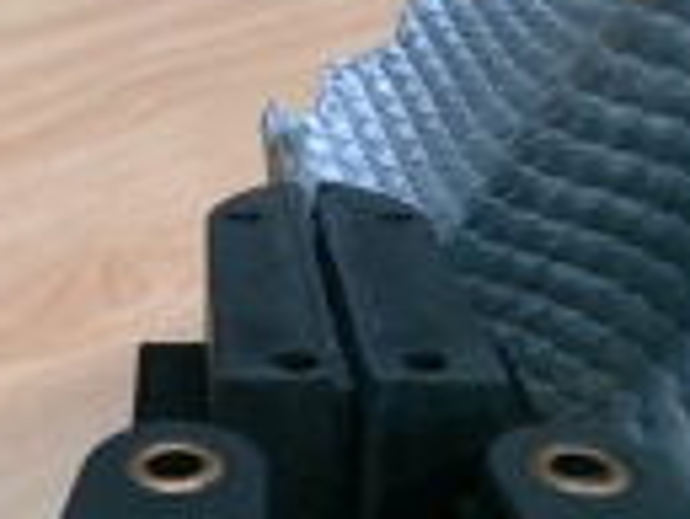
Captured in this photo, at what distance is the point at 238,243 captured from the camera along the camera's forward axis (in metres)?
0.101

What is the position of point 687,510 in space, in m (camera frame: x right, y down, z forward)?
(0.019, 0.014, 0.069)

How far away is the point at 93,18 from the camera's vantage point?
33.6cm

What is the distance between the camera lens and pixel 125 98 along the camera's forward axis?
0.313 meters

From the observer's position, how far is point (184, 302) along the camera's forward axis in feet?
0.879

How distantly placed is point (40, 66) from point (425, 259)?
9.53 inches

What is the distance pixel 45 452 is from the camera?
231 millimetres

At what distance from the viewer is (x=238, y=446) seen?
0.073 m

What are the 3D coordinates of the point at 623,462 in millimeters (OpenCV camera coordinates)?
(17, 12, 74)

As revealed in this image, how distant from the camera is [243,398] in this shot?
8.0cm

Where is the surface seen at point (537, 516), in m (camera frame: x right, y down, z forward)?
(0.011, 0.014, 0.068)

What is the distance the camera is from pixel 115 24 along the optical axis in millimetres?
337

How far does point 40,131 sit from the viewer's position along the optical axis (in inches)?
11.73
